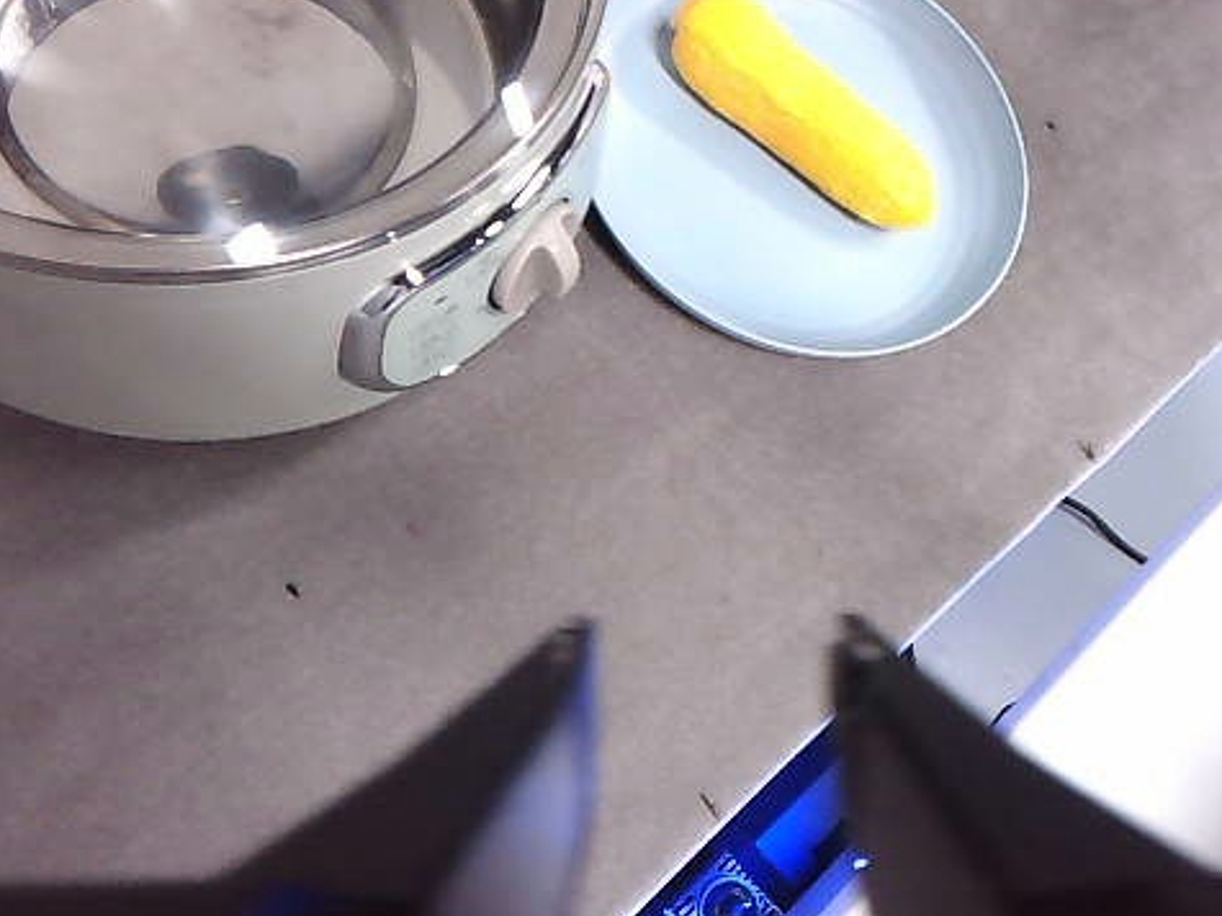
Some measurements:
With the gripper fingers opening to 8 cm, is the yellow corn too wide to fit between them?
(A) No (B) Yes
(A) No
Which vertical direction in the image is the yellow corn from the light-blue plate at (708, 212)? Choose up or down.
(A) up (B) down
(A) up
